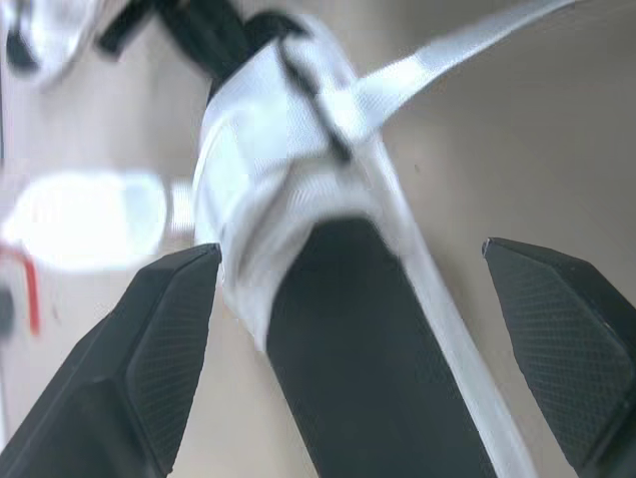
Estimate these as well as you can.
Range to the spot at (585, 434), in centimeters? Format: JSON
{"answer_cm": 6.6}
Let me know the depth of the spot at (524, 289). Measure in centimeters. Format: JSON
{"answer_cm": 8.4}
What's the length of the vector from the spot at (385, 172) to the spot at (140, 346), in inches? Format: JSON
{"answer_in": 5.2}
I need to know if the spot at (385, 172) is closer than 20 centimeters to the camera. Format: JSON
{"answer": true}
